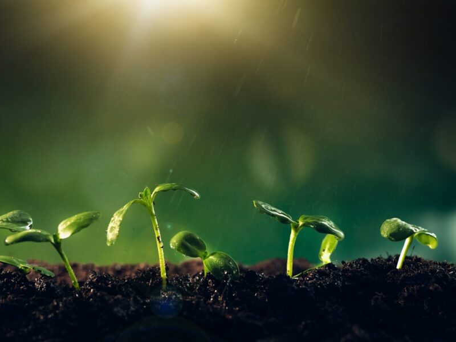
Estimate depth: the green stem at pixel (158,245). Use centimetres. Format: JSON
Answer: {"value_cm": 26.4}
Length of the green stem at pixel (158,245) (centimetres)? Format: JSON
Answer: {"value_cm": 4.1}
